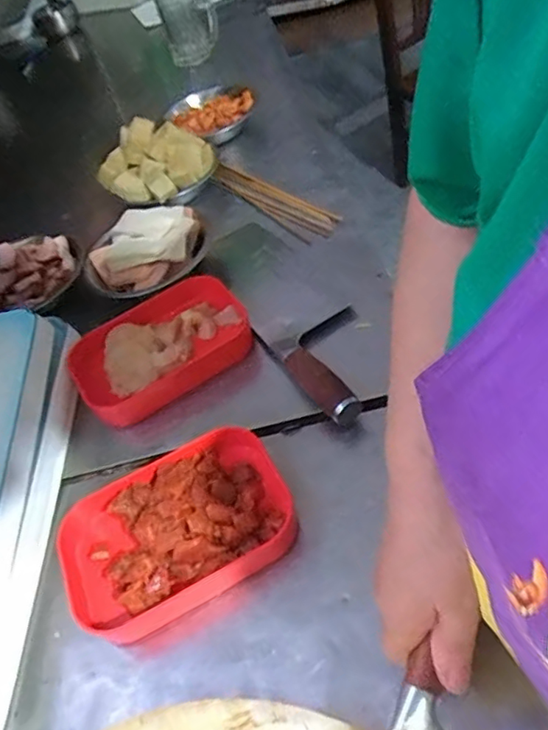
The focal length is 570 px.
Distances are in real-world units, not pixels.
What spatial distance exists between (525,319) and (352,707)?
0.31 metres

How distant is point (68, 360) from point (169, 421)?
13.6 centimetres

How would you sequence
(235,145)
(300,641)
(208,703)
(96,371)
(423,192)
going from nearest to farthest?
(423,192) < (208,703) < (300,641) < (96,371) < (235,145)

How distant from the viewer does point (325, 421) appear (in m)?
0.54

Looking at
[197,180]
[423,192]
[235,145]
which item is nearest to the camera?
[423,192]

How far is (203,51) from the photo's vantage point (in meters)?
1.21

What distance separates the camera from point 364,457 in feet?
1.65

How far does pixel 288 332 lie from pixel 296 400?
0.281ft

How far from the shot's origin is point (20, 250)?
0.78m

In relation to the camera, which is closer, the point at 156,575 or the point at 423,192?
the point at 423,192

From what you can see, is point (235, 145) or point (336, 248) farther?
point (235, 145)

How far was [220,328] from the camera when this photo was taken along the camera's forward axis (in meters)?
0.62

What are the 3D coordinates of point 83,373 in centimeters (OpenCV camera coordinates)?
(-20.4, 0.9, 60.9)

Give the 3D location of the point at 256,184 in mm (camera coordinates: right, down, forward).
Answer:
(-25, -259, 814)

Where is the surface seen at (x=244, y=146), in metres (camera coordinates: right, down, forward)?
(-0.045, -0.338, 0.880)

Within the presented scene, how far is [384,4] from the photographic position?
5.932ft

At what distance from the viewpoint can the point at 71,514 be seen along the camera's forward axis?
1.618 ft

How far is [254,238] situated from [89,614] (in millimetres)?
477

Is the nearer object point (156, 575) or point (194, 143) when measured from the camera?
point (156, 575)

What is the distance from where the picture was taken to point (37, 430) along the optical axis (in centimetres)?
55.1

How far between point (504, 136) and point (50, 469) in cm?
48.7

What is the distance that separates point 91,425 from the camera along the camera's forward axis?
648 mm

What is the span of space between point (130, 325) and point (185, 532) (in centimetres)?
27.1
